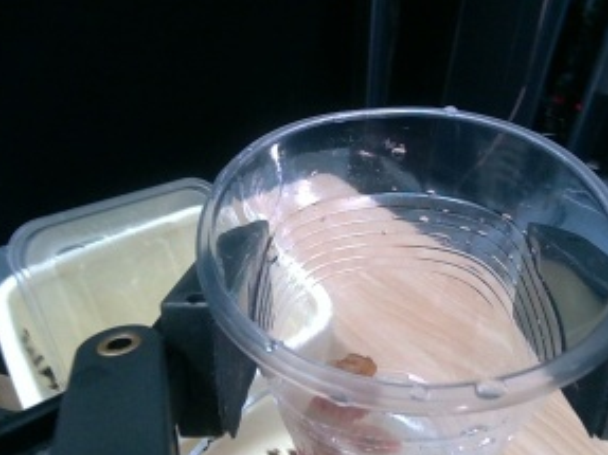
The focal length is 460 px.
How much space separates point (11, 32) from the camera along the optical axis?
1087 millimetres

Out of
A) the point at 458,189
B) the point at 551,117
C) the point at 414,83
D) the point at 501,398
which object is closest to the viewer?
the point at 501,398

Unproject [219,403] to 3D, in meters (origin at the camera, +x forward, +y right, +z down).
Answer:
(0.078, -0.014, 0.030)

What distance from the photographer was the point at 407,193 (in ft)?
0.440

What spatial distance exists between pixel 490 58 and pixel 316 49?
0.547 m

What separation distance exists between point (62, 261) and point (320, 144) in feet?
0.822

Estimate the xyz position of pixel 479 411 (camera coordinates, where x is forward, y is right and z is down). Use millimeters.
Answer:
(57, 23, 24)

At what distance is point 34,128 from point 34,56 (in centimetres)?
17.5

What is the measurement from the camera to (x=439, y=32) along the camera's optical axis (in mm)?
1280

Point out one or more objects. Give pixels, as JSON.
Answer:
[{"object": "clear ribbed plastic cup", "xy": [420, 290]}]

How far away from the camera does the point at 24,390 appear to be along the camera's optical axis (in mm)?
247

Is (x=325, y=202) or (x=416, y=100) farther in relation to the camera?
(x=416, y=100)

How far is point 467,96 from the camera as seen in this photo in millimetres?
1352

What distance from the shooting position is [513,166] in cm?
10.6

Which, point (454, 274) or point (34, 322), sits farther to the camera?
point (34, 322)

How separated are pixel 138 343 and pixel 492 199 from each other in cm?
9.1

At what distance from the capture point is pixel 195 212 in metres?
0.347

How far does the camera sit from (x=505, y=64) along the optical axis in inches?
50.84
